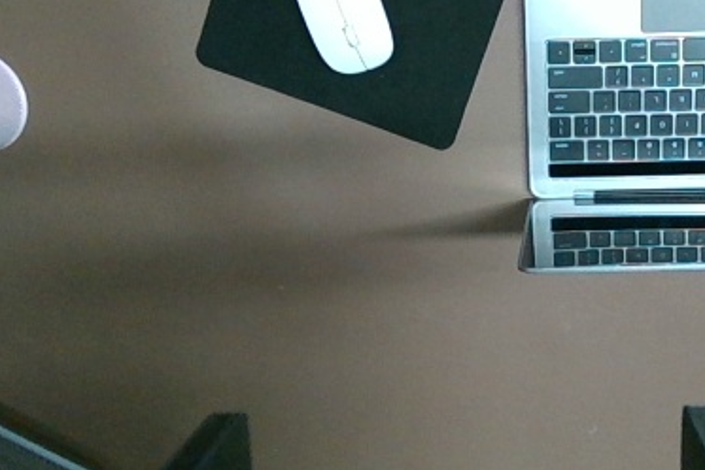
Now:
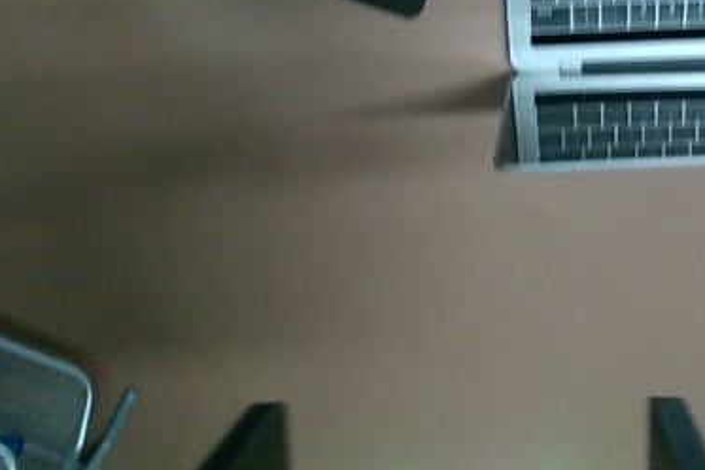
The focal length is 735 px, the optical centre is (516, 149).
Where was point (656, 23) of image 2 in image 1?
[661, 155]
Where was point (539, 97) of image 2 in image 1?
[556, 220]
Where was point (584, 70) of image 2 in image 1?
[597, 199]
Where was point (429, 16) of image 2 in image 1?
[459, 148]
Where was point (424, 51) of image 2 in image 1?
[453, 179]
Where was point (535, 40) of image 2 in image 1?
[553, 169]
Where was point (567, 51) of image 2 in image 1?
[581, 182]
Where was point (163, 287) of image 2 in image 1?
[193, 398]
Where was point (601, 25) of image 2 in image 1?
[612, 156]
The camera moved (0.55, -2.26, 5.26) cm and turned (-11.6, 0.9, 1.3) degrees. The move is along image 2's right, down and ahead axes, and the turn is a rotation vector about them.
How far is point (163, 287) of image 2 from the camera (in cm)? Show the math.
Match in image 1: (193, 398)
Lens distortion: small
Without the rotation = (193, 398) rotated by (11.6, -0.9, -1.3) degrees = (198, 249)
Parallax in y = 249 - 287 = -38 px
Pixels from centre = 249 - 149 = 100 px
Depth = (focal length × move down - pixels from centre × move ahead) / parallax = (735 × (-2.26) - 100 × 5.26) / (-38) = (-1661.1 - 526) / (-38) = -2187.1 / (-38) = 57.6 cm
